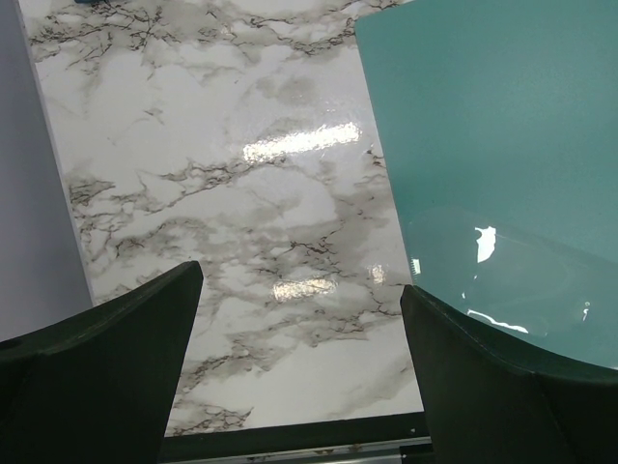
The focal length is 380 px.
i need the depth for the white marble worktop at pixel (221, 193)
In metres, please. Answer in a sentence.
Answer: In this image, the depth of the white marble worktop at pixel (221, 193) is roughly 0.301 metres.
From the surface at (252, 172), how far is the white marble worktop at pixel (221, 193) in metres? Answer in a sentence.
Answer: The surface at (252, 172) and the white marble worktop at pixel (221, 193) sit about 0.030 metres from each other.
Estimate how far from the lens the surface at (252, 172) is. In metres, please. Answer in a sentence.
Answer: The camera is separated from the surface at (252, 172) by 0.296 metres.
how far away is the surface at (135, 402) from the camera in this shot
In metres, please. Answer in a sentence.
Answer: The surface at (135, 402) is at a depth of 0.098 metres.
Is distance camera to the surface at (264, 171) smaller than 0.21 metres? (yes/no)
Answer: No
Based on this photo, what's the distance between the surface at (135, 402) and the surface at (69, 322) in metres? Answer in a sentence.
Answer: Measured in 3D, the distance from the surface at (135, 402) to the surface at (69, 322) is 0.027 metres.
